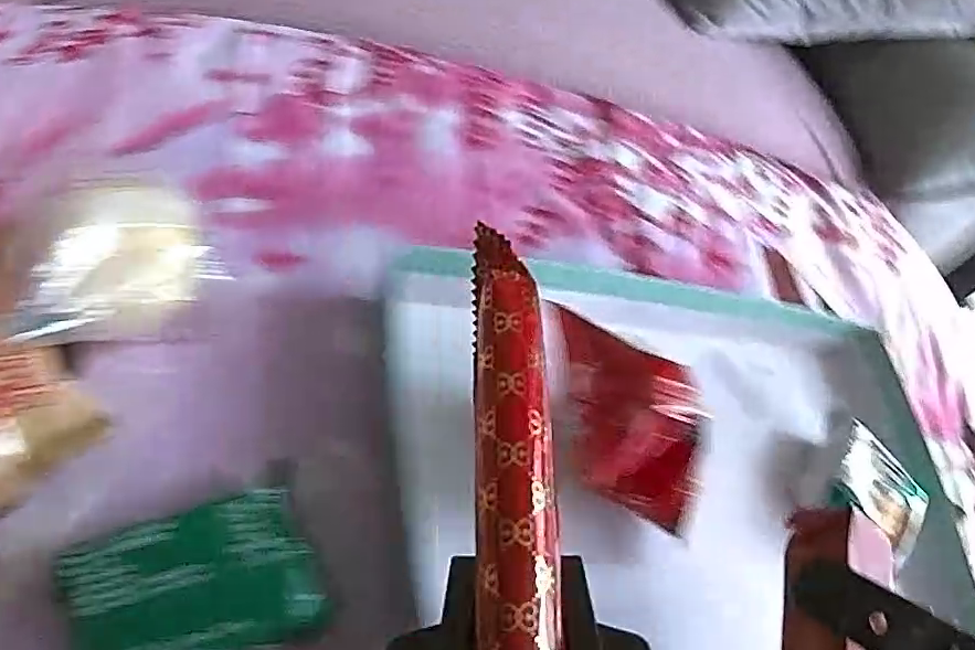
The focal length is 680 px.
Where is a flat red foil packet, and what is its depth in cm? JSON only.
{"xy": [516, 529], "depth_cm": 8.7}
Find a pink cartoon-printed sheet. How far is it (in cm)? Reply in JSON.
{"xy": [313, 110], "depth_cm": 30.1}
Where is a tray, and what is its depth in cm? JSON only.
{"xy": [405, 418], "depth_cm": 21.8}
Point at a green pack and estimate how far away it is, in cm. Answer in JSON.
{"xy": [190, 606], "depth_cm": 15.8}
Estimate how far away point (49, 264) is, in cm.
16.3
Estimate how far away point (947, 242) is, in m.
0.68
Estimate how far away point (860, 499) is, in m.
0.28
